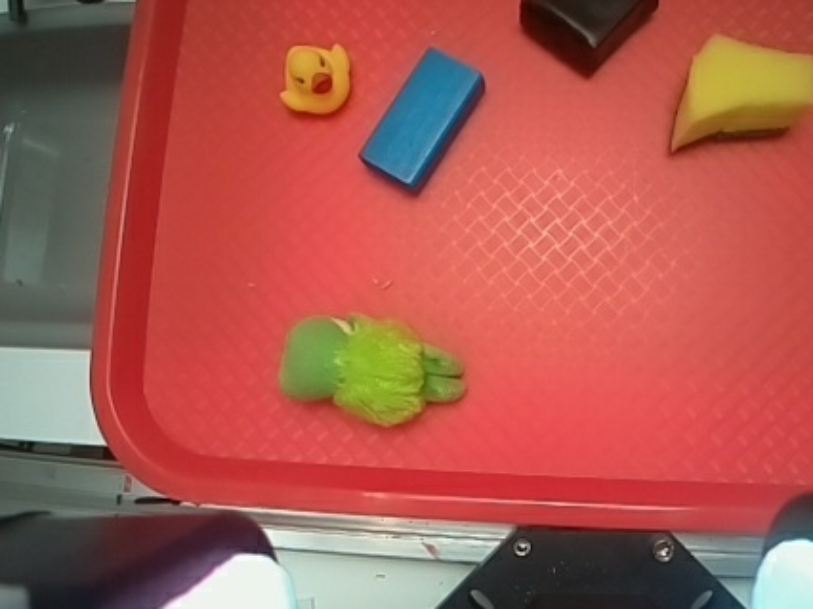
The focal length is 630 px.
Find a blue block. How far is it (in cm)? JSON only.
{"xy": [424, 121], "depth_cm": 32.1}
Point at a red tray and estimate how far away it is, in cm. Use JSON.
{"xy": [684, 336], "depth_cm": 32.0}
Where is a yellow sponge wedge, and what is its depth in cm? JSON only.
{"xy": [749, 88], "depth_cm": 30.4}
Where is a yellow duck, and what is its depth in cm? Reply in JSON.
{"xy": [315, 77], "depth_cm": 32.5}
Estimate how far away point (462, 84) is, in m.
0.320
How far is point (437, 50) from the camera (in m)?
0.325
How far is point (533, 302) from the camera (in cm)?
32.2
